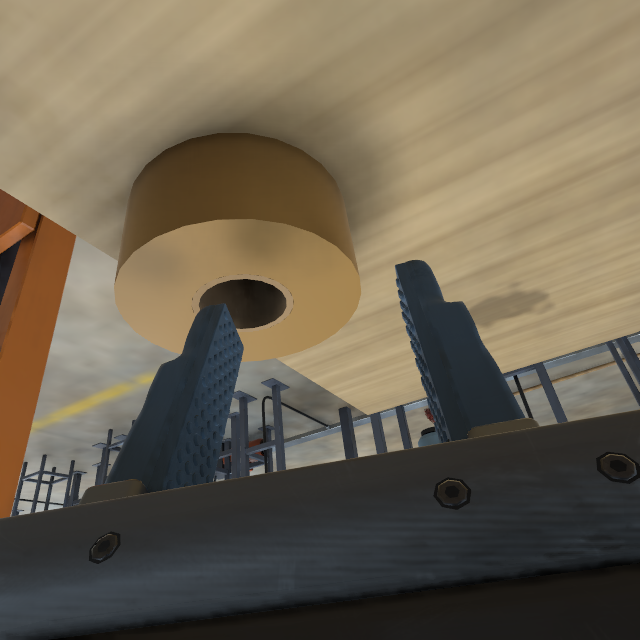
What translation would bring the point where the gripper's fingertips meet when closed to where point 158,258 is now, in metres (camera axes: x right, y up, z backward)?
(-0.058, 0.019, -0.012)

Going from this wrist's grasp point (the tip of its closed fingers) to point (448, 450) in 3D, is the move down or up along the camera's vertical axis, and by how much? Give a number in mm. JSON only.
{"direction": "down", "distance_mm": 23}

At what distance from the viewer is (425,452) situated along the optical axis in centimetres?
6.6

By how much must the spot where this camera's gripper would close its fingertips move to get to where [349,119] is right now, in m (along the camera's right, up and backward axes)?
(0.013, 0.076, -0.026)

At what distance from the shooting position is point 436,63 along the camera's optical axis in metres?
0.17

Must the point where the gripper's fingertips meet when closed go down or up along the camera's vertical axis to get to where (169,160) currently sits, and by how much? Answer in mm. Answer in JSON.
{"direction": "up", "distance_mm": 59}

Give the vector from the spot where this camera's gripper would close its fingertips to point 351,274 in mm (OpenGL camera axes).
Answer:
(15, 15, -33)

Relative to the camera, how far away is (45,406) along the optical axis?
92.10 inches

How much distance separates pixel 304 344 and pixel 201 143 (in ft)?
0.35

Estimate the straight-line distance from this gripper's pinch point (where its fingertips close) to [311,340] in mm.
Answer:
76

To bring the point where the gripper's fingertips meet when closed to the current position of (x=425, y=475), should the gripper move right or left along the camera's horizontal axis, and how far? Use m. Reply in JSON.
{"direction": "right", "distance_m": 0.016}

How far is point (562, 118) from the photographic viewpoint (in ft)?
0.63

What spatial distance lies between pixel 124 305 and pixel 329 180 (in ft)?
0.34

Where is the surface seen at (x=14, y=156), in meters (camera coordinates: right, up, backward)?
(-0.120, 0.064, -0.178)

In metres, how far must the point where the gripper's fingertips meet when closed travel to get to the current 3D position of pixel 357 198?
0.09

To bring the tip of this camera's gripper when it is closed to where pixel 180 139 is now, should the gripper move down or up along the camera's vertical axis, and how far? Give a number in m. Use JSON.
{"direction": "up", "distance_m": 0.068}

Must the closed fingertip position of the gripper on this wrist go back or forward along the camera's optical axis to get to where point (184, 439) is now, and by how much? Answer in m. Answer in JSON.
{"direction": "back", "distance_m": 0.050}

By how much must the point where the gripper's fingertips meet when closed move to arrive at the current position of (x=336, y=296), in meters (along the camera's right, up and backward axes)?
(0.009, 0.006, -0.045)

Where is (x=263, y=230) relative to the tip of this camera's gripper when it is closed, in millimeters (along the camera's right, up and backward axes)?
(-18, 28, -6)
